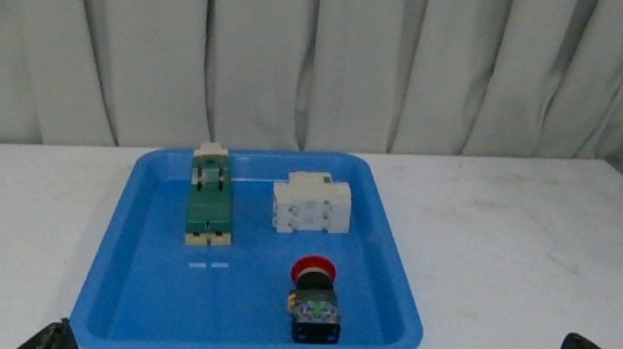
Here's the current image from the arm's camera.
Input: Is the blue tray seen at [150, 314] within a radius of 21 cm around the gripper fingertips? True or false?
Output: False.
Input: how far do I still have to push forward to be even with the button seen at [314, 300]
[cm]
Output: Roughly 28.6 cm.
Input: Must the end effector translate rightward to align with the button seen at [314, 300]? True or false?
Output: True.
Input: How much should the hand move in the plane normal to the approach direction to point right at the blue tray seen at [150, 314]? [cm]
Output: Left 9.4 cm, down 25.9 cm.
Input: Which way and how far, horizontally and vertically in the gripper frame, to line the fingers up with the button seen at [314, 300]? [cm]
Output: Right 3.9 cm, down 22.9 cm.
